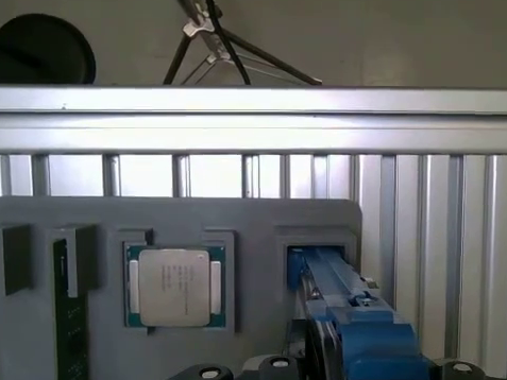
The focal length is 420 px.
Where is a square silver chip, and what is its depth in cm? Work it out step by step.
Pixel: (173, 276)
Endpoints: (174, 248), (174, 326)
Size in pixels = 326 - 248 = 78 px
Actual size ~ 4.3 cm
Distance from the camera = focal length * actual size / size in pixels = 420 * 4.3 / 78 = 23.2 cm
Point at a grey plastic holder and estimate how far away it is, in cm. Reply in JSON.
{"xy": [131, 359], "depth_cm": 24.0}
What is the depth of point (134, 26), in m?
1.02
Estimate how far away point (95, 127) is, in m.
0.24
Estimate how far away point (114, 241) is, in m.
0.23
